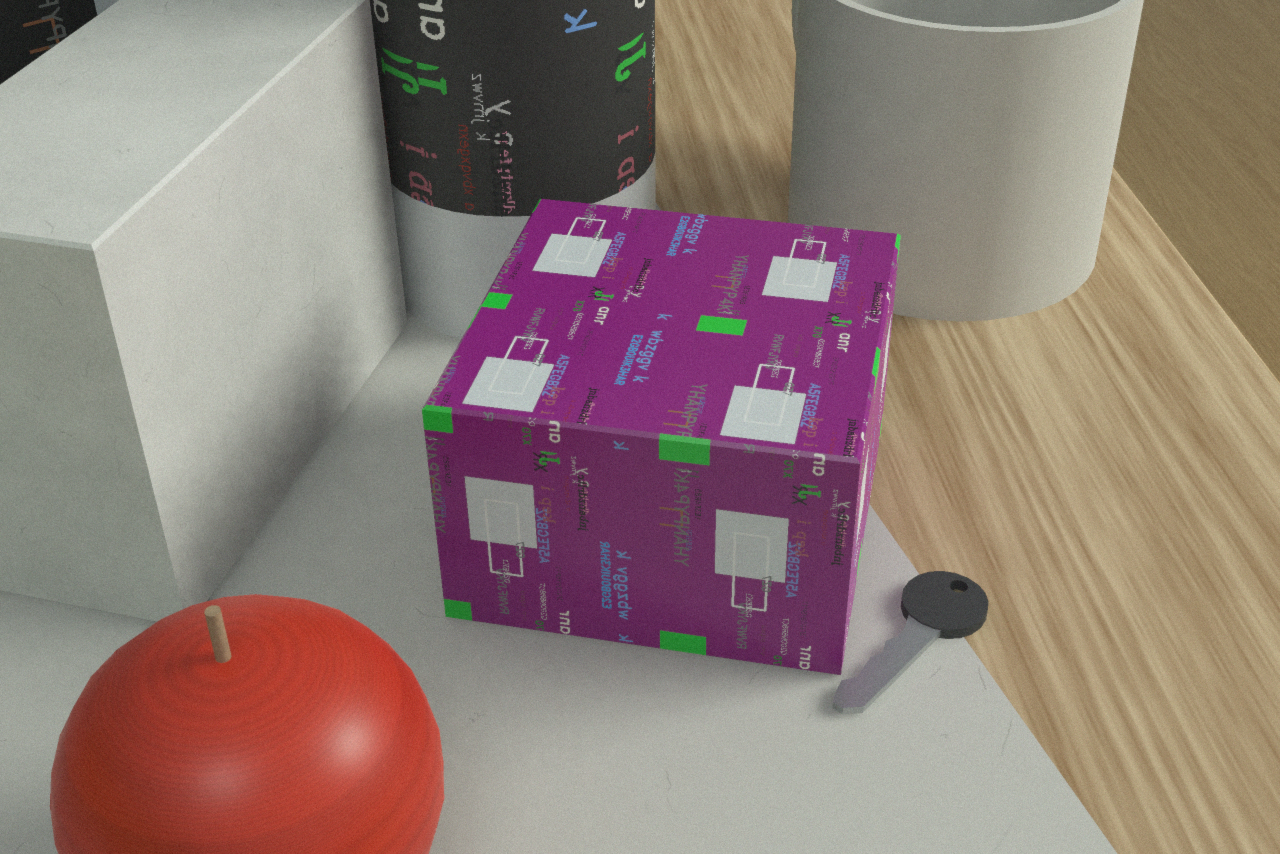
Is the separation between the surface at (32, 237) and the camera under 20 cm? no
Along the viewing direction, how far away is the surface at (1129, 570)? 35.8 cm
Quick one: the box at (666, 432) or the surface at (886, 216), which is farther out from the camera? the surface at (886, 216)
